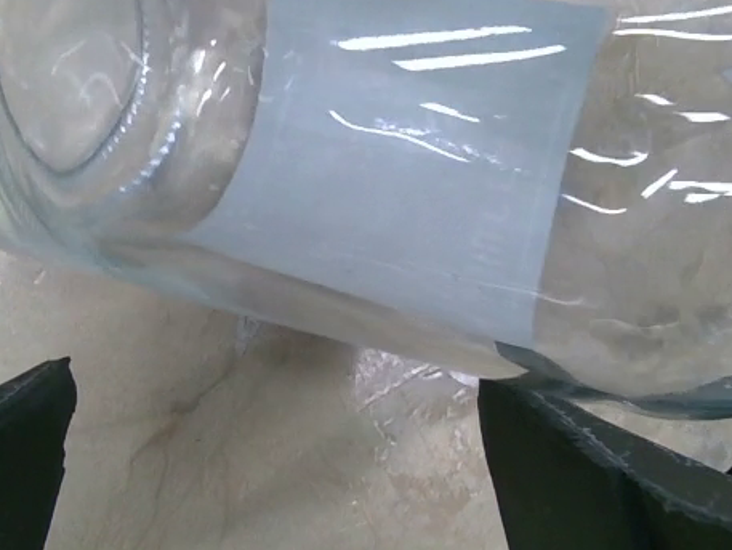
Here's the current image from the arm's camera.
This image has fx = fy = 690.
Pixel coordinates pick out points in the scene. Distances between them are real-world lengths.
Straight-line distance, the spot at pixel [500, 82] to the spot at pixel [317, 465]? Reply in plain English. Approximately 125 mm.
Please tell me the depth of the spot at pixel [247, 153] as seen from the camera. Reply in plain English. Maybe 184 mm.
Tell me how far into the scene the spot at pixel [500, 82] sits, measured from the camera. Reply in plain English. I'd estimate 207 mm.
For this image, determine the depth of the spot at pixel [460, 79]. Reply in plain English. That's 202 mm.
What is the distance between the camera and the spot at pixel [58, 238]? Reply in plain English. It's 177 mm away.
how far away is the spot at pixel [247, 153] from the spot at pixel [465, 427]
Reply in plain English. Estimated: 104 mm.
